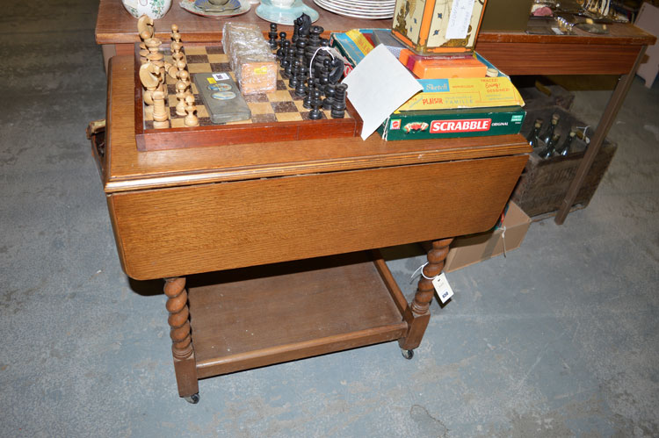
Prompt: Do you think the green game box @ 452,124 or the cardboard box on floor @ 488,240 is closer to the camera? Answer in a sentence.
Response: That would be the green game box.

